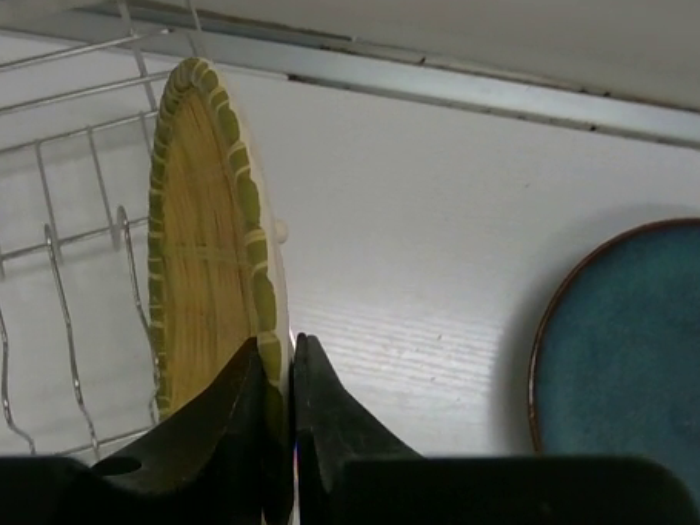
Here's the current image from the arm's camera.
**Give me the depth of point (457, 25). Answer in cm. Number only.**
37.6

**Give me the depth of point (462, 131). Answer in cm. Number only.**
38.6

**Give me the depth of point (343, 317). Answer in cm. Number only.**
34.3

